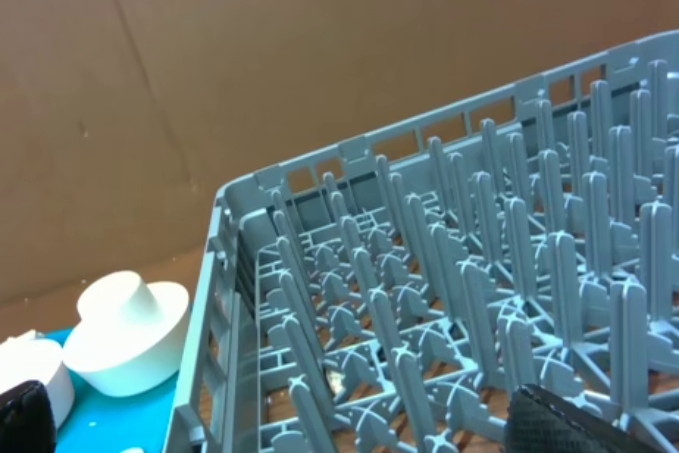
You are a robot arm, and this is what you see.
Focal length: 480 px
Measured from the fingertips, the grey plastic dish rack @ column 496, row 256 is 334 millimeters away.
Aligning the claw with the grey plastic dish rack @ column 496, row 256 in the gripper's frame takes 172 millimeters right and 103 millimeters down.
